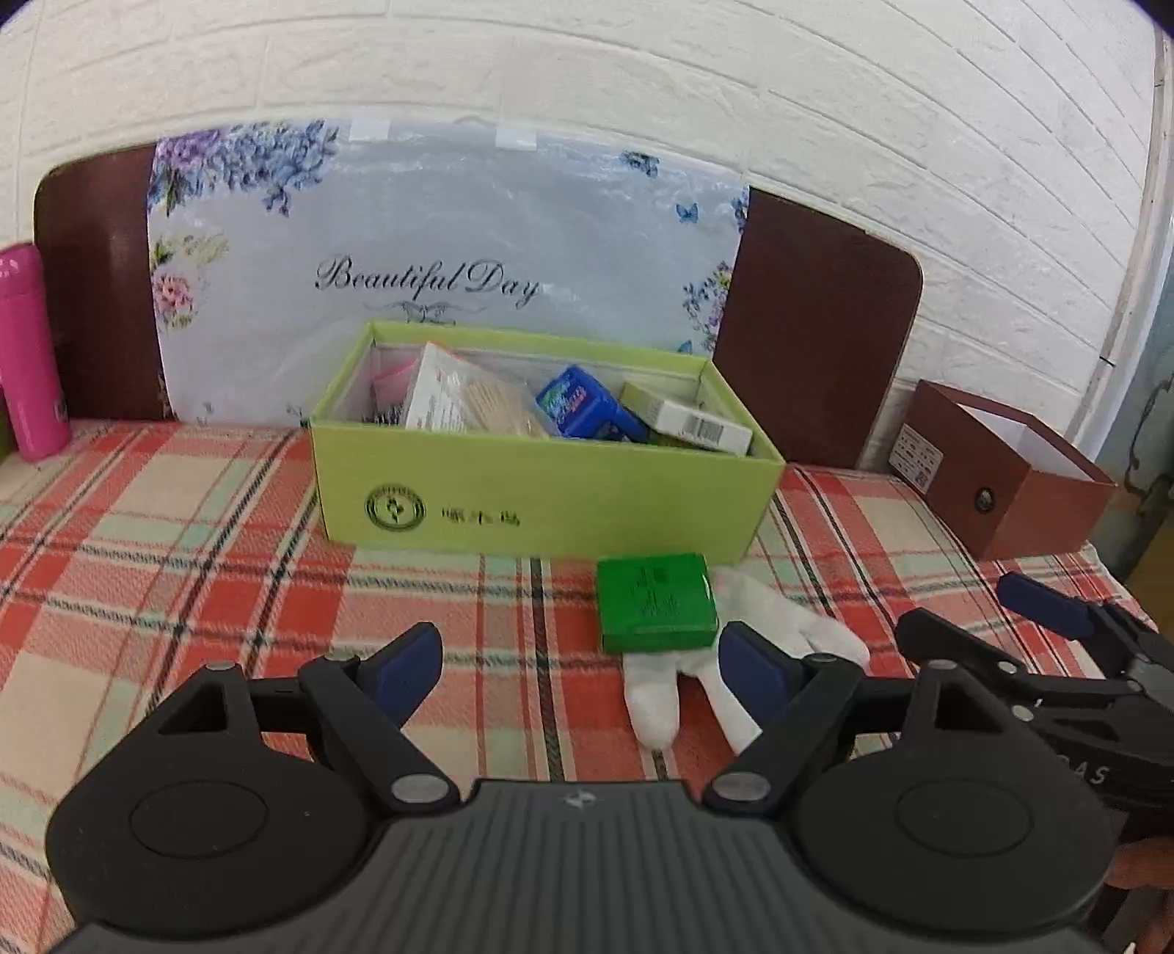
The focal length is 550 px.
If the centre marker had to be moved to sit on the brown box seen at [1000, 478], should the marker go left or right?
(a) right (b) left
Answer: a
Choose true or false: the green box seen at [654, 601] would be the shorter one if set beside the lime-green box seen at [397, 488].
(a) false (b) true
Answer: b
